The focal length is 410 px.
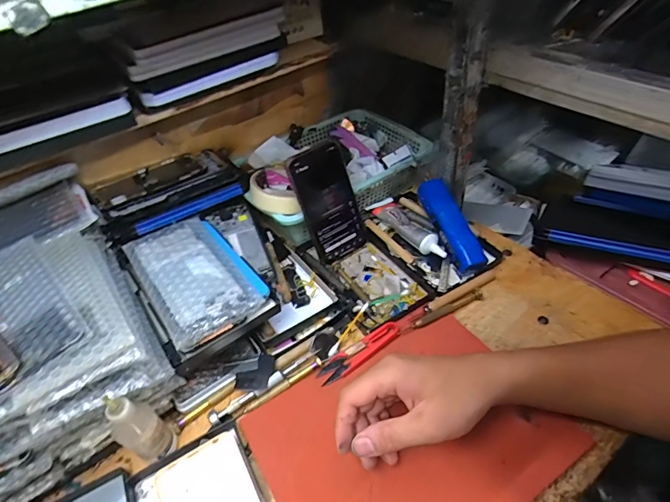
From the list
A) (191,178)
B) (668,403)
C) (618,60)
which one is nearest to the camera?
(668,403)

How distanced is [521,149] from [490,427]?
62.1 cm

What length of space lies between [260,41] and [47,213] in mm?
303

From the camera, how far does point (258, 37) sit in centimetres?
47.2

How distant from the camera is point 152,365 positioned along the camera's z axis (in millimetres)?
372

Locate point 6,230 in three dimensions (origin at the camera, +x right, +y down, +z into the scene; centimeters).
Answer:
(-34.1, -2.1, 42.6)

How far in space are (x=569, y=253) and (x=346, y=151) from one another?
13.64 inches

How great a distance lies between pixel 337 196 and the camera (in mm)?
518

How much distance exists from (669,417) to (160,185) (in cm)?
56.2

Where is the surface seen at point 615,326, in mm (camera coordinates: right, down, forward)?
(293, 79, 429)

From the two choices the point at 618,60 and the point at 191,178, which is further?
the point at 191,178

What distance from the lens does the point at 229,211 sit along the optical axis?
56.1 cm

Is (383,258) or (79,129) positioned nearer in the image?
(79,129)

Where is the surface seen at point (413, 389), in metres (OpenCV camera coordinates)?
(0.061, 0.108, 0.321)

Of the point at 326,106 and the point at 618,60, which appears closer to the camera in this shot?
the point at 618,60

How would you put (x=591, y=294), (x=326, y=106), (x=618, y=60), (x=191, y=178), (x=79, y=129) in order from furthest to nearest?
(x=326, y=106), (x=191, y=178), (x=591, y=294), (x=79, y=129), (x=618, y=60)

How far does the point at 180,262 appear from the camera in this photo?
1.443 feet

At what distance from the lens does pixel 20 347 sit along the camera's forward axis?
1.038 ft

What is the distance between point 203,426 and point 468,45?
47.2 centimetres

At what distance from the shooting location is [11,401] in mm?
299

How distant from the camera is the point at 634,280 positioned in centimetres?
50.9

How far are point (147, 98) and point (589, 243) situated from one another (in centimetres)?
54.1

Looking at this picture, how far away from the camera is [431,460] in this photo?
1.162ft
